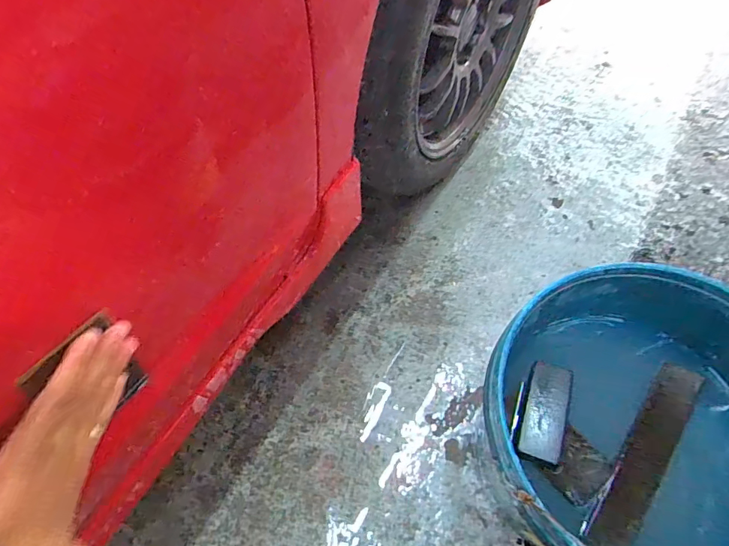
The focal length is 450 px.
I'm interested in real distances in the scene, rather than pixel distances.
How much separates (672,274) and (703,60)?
3.330 ft

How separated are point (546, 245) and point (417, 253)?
255 mm

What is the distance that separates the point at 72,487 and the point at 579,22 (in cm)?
145.9

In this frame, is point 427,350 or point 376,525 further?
point 427,350

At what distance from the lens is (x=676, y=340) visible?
1.733ft

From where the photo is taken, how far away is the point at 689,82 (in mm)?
1119

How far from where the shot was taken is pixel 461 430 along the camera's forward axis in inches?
28.00

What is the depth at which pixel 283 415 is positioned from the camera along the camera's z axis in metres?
0.75

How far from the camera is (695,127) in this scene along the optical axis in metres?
1.03

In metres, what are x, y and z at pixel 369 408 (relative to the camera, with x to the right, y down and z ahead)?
(0.009, 0.221, 0.742)

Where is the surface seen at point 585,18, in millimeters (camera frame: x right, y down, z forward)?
(598, -687, 1234)

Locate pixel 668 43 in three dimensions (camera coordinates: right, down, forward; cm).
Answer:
(79.2, -59.7, 119.3)

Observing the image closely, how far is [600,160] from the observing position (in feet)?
3.24

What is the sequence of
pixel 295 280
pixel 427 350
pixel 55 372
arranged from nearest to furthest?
pixel 55 372
pixel 295 280
pixel 427 350

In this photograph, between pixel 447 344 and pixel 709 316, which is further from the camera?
pixel 447 344

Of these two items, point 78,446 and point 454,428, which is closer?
point 78,446

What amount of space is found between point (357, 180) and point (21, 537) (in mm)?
492

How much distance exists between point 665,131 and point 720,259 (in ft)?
1.12

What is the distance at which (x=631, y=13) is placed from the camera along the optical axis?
4.127 feet

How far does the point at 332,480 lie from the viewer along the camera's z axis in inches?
27.53

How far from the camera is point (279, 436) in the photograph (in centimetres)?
73.5

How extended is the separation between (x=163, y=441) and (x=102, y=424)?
0.17 meters

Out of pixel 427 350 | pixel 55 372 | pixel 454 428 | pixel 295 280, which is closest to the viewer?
pixel 55 372
